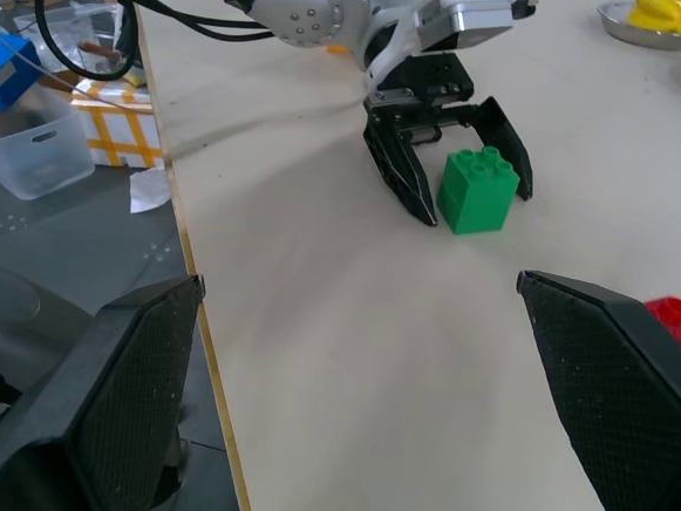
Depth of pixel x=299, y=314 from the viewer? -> The depth is 23.0cm.
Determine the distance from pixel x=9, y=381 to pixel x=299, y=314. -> I'd say 30.4cm.
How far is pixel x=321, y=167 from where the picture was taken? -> It's about 32.1cm away.
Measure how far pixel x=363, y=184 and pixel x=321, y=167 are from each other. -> About 3.4cm.
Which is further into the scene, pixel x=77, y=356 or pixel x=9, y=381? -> Pixel x=9, y=381 is further away.
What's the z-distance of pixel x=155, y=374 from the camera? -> The camera is 7.6cm from pixel x=155, y=374.
